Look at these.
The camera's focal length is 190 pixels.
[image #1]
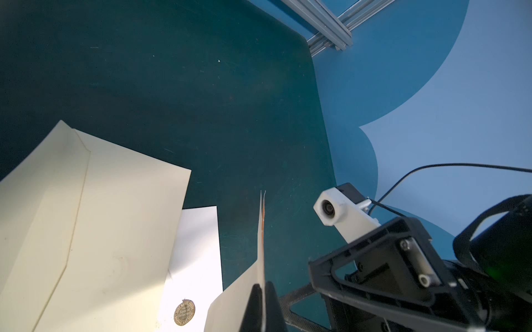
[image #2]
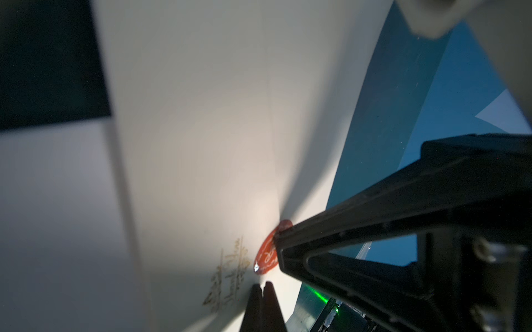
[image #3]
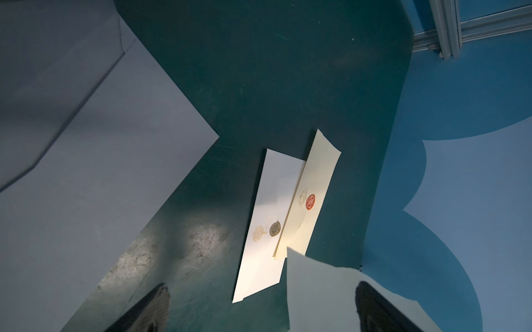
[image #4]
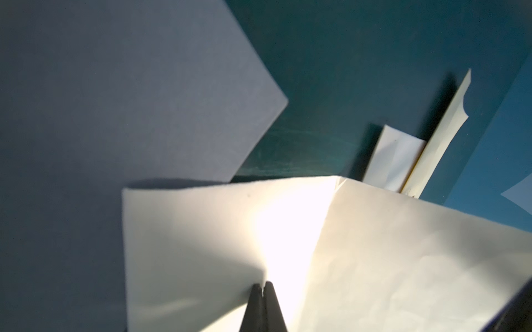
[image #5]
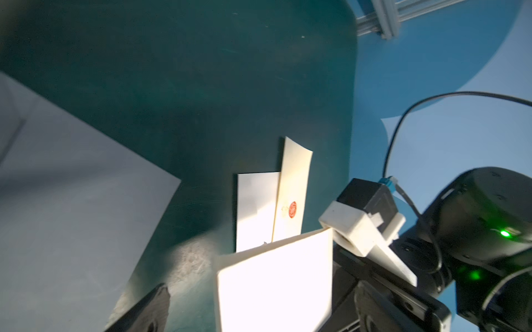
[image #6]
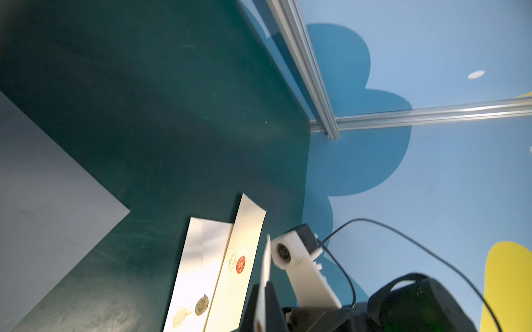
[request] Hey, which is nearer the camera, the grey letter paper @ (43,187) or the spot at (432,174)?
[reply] grey letter paper @ (43,187)
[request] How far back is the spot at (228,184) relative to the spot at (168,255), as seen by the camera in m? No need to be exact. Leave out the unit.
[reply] 0.08
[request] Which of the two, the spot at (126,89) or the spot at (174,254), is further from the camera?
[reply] spot at (174,254)
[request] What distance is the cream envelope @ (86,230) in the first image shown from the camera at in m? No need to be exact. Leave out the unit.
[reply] 0.17
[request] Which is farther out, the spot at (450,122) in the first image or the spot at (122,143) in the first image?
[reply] spot at (450,122) in the first image
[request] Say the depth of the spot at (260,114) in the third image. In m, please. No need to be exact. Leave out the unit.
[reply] 0.23
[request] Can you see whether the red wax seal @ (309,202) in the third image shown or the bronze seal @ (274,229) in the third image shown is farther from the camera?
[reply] red wax seal
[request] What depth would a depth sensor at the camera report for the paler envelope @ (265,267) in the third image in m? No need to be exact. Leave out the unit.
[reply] 0.32
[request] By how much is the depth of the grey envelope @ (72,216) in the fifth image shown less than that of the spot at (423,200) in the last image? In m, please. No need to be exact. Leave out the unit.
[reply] 0.44
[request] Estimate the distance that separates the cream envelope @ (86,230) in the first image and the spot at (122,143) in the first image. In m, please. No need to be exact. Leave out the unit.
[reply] 0.08
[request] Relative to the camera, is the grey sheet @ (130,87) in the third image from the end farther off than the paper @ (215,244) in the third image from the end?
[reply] No
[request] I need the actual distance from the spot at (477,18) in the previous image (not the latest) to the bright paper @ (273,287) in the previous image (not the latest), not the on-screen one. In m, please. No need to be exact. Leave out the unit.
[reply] 0.72
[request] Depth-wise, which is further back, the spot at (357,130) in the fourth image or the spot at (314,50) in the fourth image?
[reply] spot at (357,130) in the fourth image
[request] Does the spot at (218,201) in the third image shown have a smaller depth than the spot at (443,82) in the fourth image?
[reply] No
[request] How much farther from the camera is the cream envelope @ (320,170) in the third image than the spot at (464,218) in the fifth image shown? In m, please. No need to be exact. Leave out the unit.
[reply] 0.20
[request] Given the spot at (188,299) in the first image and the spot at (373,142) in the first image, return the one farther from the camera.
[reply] spot at (373,142) in the first image
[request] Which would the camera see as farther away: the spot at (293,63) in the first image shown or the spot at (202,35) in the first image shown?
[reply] spot at (293,63) in the first image shown
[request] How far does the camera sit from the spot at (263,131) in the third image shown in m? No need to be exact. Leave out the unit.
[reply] 0.24
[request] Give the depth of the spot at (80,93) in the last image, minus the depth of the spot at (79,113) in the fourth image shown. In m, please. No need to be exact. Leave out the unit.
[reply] 0.11
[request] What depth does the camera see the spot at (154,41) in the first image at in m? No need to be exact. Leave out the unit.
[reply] 0.23
